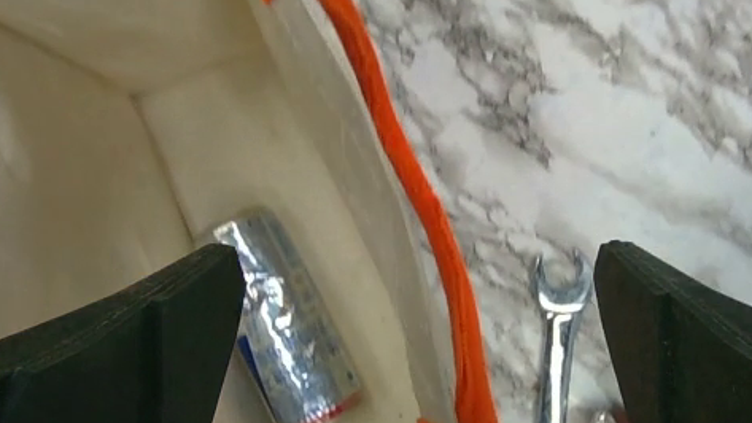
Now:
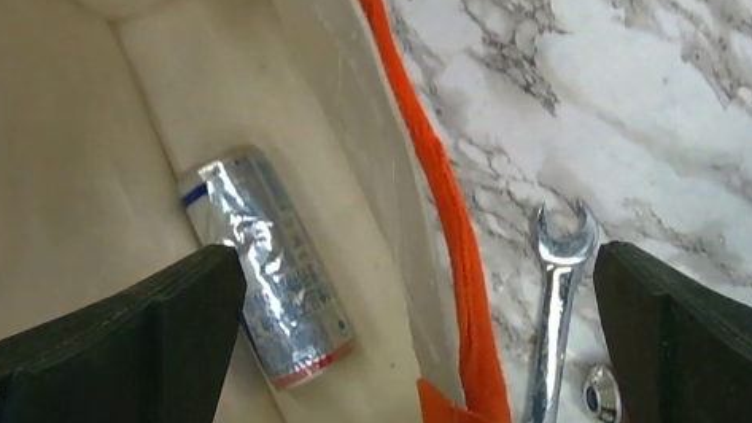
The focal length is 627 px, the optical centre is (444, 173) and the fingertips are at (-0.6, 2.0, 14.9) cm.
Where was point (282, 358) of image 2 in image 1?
[293, 410]
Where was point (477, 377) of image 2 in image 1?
[472, 413]
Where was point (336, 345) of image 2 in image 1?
[345, 396]
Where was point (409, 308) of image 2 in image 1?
[408, 352]
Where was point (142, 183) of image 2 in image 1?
[160, 244]
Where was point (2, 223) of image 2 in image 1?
[43, 284]
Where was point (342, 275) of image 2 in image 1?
[350, 328]
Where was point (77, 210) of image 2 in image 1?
[105, 271]
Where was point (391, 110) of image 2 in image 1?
[387, 175]
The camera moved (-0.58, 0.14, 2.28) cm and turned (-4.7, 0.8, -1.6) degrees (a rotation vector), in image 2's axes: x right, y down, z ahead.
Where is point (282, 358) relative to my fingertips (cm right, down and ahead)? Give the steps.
In image 1: (293, 410)
Lens distortion: small, but the parallax is too slight for a reliable depth
Estimated depth ≈ 33.9 cm
Right of the camera = (x − centre x) × depth / focal length = (282 − 444) × 33.9 / 627 = -8.8 cm
Down from the camera = (y − centre y) × depth / focal length = (358 − 173) × 33.9 / 627 = 10.0 cm
From the fingertips = (right, down, depth) − fingertips = (-8.8, 10.0, 33.9) − (-0.6, 2.0, 14.9) = (-8.2, 8.0, 19.0) cm
Is that point where the fingertips would close? no
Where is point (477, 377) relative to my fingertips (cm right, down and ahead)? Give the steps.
In image 1: (472, 413)
Lens distortion: small
Corrected for the turn = (472, 413) rotated by (4.7, -0.8, 1.6) degrees = (457, 356)
Parallax in y = 356 − 377 = -21 px
Pixels from centre = 356 − 173 = 183 px
Depth = (focal length × move down − pixels from centre × move ahead) / parallax = (627 × 0.14 − 183 × 2.28) / (-21) = (87.78 − 417.24) / (-21) = -329.46 / (-21) = 15.7 cm
Right of the camera = (x − centre x) × depth / focal length = (477 − 444) × 15.7 / 627 = 0.8 cm
Down from the camera = (y − centre y) × depth / focal length = (377 − 173) × 15.7 / 627 = 5.1 cm
From the fingertips = (right, down, depth) − fingertips = (0.8, 5.1, 15.7) − (-0.6, 2.0, 14.9) = (1.4, 3.1, 0.8) cm
Is that point where the fingertips would close? no
